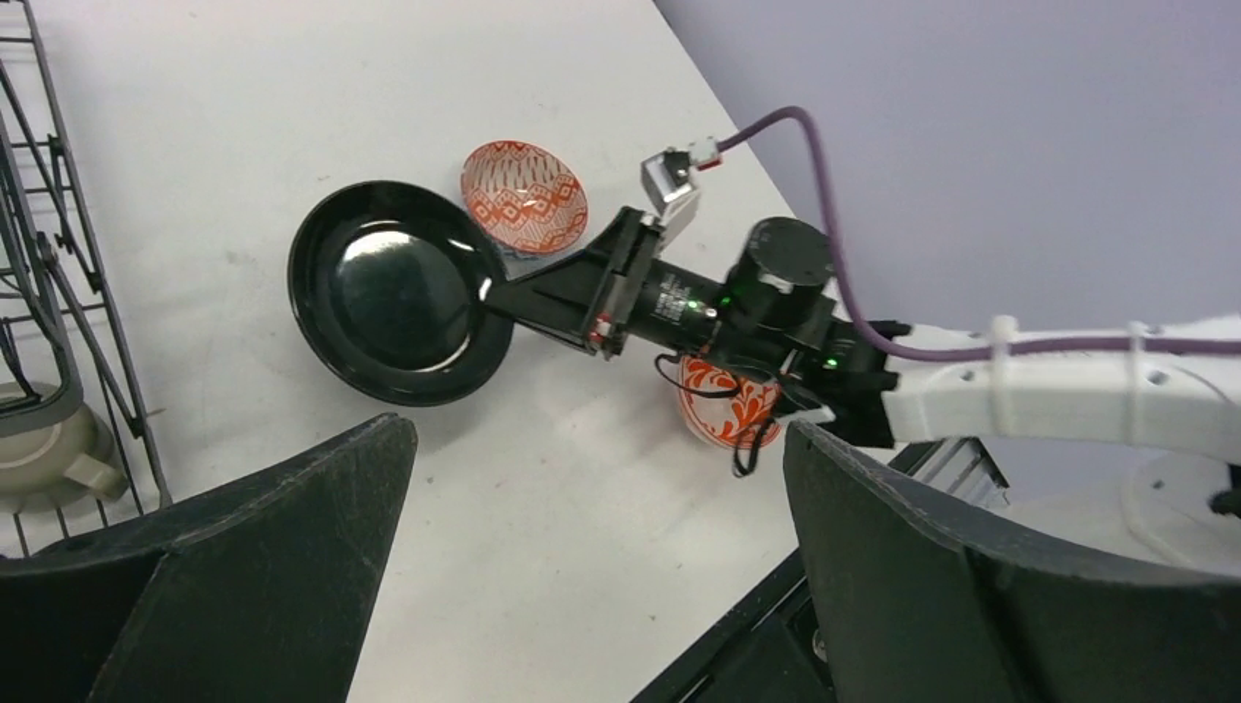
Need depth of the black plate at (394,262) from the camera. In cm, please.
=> 41.7 cm
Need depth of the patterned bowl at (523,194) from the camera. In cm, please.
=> 60.4 cm
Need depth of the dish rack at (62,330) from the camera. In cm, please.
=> 20.8 cm
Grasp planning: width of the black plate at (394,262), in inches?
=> 5.6 in
